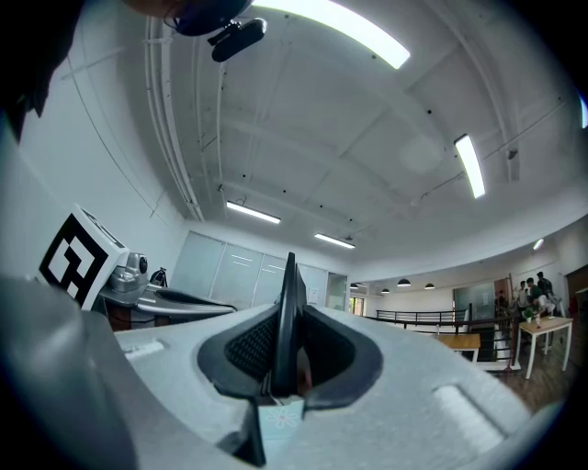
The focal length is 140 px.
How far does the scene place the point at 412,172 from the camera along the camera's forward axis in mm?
2024

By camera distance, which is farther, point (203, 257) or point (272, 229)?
point (272, 229)

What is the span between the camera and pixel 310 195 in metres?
3.306

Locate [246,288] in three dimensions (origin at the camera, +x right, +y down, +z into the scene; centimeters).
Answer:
(-124.2, 133.6, 330.9)

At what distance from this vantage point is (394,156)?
189.1cm

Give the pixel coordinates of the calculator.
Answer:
(289, 303)

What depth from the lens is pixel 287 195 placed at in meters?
3.442

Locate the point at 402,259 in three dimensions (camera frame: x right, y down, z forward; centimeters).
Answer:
(290.3, 61.5, 316.4)

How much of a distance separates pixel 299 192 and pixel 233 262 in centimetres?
246.6

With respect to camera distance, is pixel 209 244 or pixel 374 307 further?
pixel 374 307

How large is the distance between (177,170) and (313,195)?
111.32 inches

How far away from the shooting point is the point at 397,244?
343.7 cm

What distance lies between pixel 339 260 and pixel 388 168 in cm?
339.6

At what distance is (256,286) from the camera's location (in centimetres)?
341.8

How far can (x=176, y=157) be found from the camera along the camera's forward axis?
1423mm

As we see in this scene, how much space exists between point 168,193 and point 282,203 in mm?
2566

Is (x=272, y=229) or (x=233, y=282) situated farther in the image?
(x=272, y=229)

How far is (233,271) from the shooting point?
3.320 m
